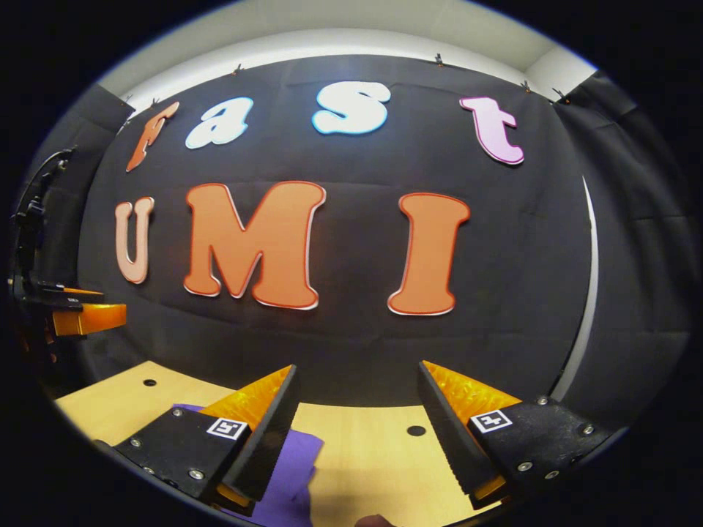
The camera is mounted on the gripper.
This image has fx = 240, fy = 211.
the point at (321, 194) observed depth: 46.6 cm
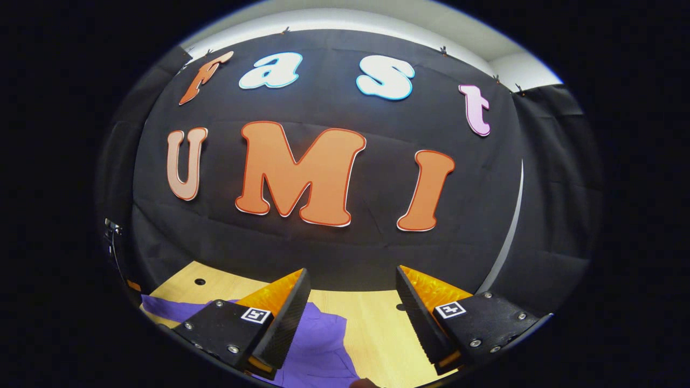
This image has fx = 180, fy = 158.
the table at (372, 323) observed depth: 45.4 cm
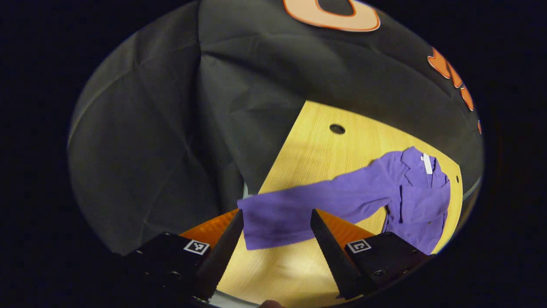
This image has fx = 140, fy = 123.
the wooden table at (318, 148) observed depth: 40.1 cm
